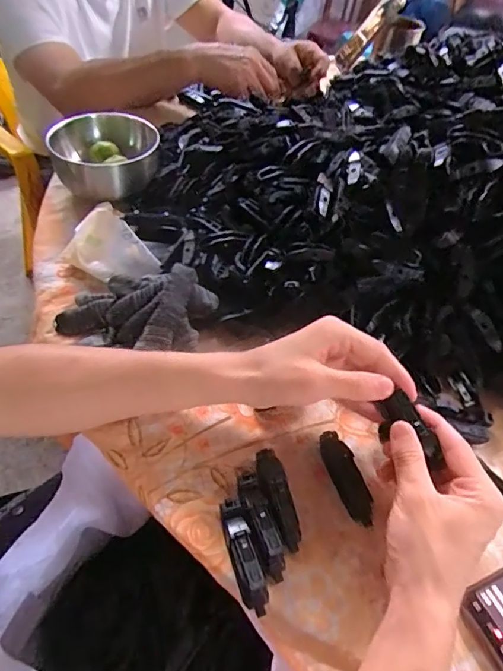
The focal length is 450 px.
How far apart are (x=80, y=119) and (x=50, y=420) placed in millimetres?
376

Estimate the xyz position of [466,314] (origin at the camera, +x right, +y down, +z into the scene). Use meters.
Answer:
(0.206, -0.020, 0.434)

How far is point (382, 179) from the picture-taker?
1.543 ft

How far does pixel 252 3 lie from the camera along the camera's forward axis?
1.750 m

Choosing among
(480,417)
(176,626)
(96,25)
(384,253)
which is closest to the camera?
(480,417)

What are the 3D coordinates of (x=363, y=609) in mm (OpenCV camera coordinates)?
(77, 188, 312)

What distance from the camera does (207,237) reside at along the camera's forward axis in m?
0.474

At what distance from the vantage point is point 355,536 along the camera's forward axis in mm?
345

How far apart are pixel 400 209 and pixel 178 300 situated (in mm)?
240

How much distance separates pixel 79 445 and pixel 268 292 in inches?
10.95

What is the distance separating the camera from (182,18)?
0.952 metres

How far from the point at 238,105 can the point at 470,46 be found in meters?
0.341

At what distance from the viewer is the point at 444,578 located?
0.277 m

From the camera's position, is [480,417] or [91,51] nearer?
[480,417]

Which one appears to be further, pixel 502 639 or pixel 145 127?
pixel 145 127

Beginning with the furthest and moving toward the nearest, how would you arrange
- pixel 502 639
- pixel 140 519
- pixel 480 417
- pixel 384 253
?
1. pixel 140 519
2. pixel 384 253
3. pixel 480 417
4. pixel 502 639

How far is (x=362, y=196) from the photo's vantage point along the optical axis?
47.0cm

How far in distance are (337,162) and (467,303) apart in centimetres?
19.9

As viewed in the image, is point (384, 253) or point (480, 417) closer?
point (480, 417)

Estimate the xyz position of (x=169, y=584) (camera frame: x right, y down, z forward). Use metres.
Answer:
(-0.098, 0.297, 0.542)

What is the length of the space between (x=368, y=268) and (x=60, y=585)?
49.6 centimetres

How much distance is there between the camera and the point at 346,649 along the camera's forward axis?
0.298 meters

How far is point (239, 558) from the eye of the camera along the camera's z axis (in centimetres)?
31.1
